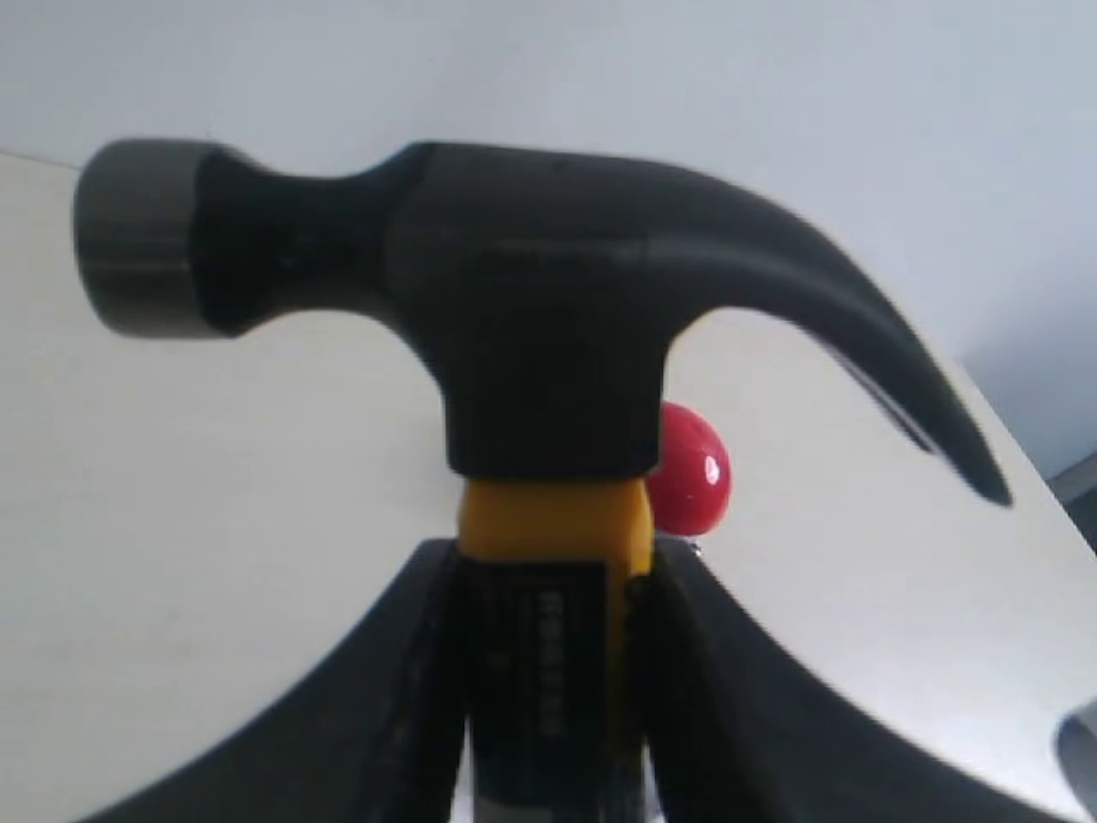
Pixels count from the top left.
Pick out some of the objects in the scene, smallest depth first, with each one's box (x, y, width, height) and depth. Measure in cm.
- gray cylindrical object: [72, 139, 149, 199]; 8.5 cm
- red ball: [646, 401, 86, 136]; 47.4 cm

